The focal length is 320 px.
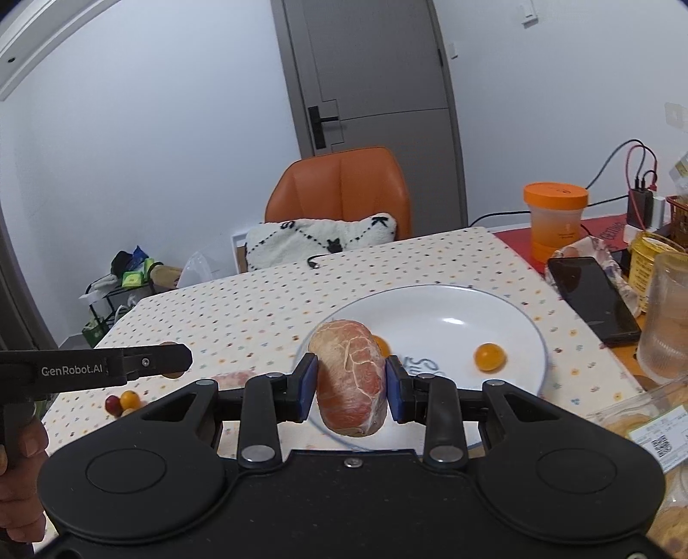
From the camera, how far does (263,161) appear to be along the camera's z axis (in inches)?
63.43

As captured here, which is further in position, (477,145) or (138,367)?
(477,145)

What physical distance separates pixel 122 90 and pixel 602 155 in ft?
7.67

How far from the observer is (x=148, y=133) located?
144.7 cm

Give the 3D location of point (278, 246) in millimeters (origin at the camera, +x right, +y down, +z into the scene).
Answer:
(-217, -110, 916)

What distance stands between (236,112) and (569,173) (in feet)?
5.21

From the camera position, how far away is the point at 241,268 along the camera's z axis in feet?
5.72

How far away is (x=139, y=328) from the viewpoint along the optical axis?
1.510ft

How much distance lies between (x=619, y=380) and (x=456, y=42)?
67.19 inches

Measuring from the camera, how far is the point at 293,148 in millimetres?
1598

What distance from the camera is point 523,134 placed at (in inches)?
40.04

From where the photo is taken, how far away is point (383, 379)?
12.6 cm

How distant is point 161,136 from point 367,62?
4.023 ft

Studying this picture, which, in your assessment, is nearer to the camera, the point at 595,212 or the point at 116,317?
the point at 595,212

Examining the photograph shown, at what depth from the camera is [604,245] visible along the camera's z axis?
0.35m

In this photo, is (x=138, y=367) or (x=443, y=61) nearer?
(x=138, y=367)

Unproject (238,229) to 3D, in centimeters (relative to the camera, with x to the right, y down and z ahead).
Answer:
(-66.6, -31.8, 175.4)

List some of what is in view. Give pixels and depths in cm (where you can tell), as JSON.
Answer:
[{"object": "plate", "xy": [430, 310], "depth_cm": 32.3}, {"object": "orange-lidded cup", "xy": [555, 215], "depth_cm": 36.8}, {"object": "black phone", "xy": [591, 297], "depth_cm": 28.8}, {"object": "peeled pink citrus segment", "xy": [351, 383], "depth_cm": 12.3}, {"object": "small orange", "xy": [489, 356], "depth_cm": 24.5}, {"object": "ribbed glass", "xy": [664, 314]}]
